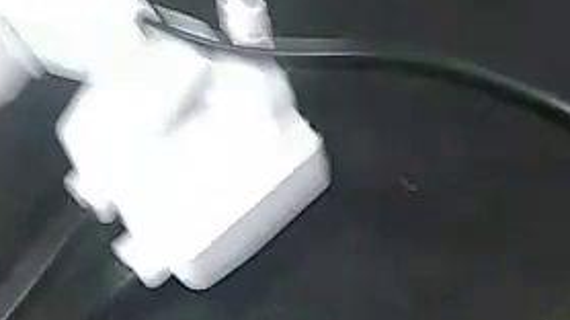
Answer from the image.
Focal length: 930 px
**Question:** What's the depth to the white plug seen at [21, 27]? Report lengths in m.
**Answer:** 0.244 m

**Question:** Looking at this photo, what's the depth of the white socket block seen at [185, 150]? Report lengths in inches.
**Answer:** 9.3 in

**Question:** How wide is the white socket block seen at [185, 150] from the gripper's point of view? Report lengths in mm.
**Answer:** 60 mm

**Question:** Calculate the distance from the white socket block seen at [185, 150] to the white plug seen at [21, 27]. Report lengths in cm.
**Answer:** 5.5 cm

